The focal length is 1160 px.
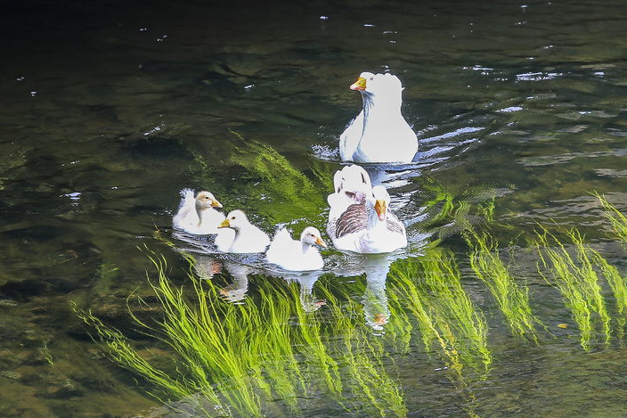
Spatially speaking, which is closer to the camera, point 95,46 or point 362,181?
point 362,181

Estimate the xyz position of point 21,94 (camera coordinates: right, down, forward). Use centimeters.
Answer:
(-210, -83, 837)

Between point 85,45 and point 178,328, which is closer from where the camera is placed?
point 178,328

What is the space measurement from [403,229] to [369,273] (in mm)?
429

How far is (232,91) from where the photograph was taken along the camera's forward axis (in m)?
8.35

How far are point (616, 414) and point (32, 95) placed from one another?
5167mm

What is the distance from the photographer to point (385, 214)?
6280mm

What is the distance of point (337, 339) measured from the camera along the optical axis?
546 centimetres

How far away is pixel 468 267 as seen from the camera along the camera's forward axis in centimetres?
598

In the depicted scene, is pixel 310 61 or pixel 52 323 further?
pixel 310 61

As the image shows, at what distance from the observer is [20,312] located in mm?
5661

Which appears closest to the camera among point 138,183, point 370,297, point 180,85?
point 370,297

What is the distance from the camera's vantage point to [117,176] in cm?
712

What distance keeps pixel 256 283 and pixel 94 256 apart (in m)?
0.88

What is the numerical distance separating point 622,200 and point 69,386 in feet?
10.5

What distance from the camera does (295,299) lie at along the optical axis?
5928 millimetres

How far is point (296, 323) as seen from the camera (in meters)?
5.65

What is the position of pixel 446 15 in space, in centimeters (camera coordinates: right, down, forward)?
(114, -166, 979)

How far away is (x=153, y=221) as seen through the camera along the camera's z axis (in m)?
6.59

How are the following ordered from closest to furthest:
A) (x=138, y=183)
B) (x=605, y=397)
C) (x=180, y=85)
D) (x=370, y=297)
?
(x=605, y=397) → (x=370, y=297) → (x=138, y=183) → (x=180, y=85)

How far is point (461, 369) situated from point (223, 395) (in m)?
1.04

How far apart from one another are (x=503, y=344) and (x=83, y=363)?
1898mm

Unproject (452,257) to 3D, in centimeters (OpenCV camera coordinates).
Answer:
(74, 25, 612)
